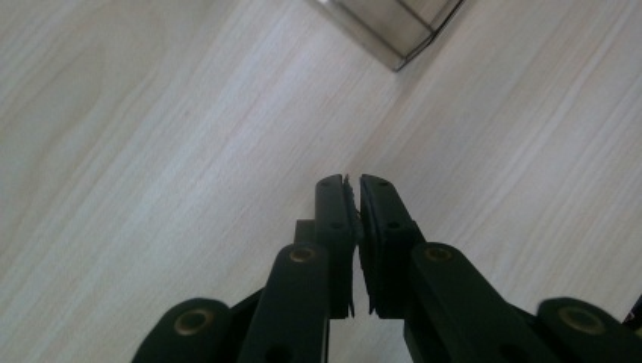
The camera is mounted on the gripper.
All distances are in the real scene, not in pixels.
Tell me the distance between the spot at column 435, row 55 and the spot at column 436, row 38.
0.3in.
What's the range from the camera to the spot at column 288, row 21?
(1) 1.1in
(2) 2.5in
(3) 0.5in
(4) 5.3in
4
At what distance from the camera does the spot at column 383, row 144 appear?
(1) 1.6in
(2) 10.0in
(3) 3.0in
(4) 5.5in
4
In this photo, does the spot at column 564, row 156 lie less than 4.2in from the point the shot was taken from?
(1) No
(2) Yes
1
